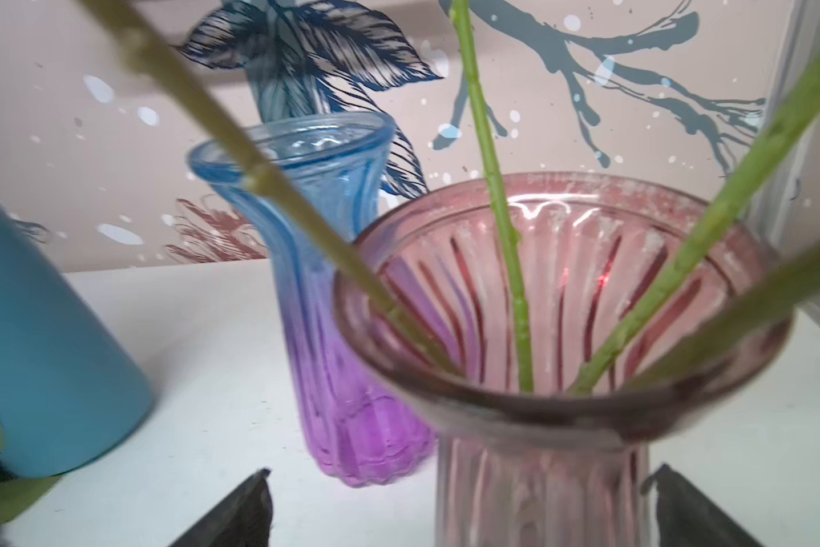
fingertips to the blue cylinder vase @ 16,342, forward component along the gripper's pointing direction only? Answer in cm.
15.5 centimeters.

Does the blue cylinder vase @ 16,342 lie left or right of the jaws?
Left, as far as I can tell.

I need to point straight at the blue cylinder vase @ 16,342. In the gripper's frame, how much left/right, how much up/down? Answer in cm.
It's 30.4 centimeters left and 7.1 centimeters down.

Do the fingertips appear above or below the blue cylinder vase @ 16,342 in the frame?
The fingertips appear below the blue cylinder vase @ 16,342 in the frame.

